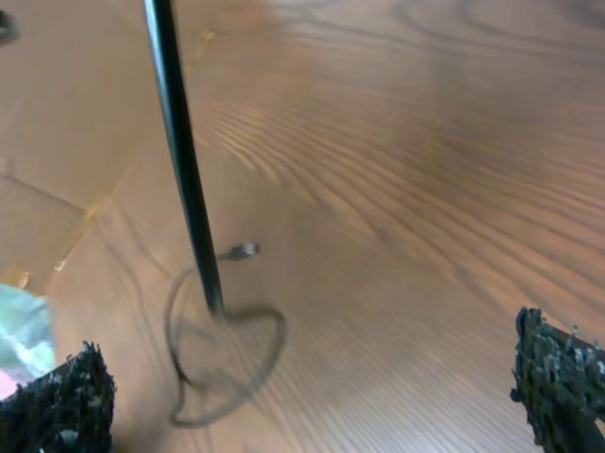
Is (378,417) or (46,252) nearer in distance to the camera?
(378,417)

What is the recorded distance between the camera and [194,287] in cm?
50.6

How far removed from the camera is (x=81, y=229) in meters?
0.861

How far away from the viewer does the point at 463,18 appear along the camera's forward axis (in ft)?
1.324

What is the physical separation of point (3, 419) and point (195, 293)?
1.453 ft

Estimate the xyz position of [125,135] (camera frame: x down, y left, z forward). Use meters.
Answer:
(-0.190, 0.367, 0.840)

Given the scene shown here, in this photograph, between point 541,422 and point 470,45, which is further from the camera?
point 470,45

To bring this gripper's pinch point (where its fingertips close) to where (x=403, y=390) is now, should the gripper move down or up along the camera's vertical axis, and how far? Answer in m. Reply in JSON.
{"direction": "down", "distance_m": 0.082}

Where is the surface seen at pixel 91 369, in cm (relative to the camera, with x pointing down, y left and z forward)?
(3.2, 4.7, 8.9)

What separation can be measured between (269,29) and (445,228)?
1.704 ft

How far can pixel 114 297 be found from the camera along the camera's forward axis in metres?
0.633

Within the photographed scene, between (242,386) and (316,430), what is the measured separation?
0.096 m

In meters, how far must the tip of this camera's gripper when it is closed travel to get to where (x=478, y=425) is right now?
0.210

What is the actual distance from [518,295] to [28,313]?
0.960 m

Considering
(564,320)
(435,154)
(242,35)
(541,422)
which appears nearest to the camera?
(541,422)

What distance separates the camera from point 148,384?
48.4cm

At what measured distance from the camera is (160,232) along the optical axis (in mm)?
623

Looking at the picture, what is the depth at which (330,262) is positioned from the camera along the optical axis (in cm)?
38.2

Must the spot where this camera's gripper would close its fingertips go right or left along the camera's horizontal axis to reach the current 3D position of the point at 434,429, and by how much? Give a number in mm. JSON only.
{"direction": "right", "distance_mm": 87}

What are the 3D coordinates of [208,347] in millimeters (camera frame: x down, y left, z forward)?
(131, 101, 441)

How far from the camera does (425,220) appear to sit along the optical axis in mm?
335

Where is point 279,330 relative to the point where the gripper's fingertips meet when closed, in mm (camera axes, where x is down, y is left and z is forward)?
(64, 21, 292)

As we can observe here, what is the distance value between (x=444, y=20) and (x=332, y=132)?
161 millimetres

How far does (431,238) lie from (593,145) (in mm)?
124

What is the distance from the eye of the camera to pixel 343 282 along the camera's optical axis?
0.362 metres

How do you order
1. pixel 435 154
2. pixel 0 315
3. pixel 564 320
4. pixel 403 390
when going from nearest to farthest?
pixel 564 320
pixel 403 390
pixel 435 154
pixel 0 315
